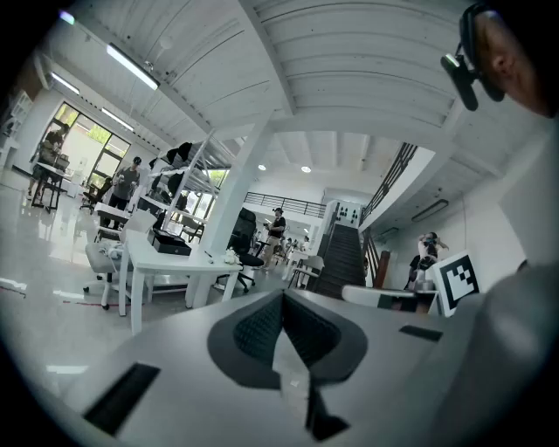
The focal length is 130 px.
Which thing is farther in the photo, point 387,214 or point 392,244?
point 392,244

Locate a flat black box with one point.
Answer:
(170,244)

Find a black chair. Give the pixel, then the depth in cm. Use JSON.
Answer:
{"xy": [244, 233], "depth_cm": 209.7}

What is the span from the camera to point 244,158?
1481 millimetres

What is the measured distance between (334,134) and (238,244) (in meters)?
5.649

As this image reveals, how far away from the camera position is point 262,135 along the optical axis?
1.577 metres

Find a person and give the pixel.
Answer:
(276, 230)

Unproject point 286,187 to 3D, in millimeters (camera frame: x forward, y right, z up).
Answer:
(7728, 495, 2173)

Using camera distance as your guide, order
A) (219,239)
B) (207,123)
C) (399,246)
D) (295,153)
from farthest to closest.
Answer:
(295,153)
(399,246)
(207,123)
(219,239)

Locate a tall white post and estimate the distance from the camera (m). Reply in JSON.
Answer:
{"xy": [230, 205], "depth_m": 1.422}

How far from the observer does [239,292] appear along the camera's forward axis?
5.387 feet

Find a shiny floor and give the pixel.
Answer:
[52, 323]

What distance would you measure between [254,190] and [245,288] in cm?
773.4

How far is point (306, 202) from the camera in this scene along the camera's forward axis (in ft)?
23.105

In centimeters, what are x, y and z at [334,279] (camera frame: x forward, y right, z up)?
(286.8, 132.4, -135.6)

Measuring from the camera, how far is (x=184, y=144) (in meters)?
1.190

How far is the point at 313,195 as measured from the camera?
7.052m

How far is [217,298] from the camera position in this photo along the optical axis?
1333mm

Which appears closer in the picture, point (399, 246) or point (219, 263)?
point (219, 263)

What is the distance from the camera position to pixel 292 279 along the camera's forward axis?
242.3cm

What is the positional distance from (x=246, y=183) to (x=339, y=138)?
5574 mm

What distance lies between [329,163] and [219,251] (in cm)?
715.5
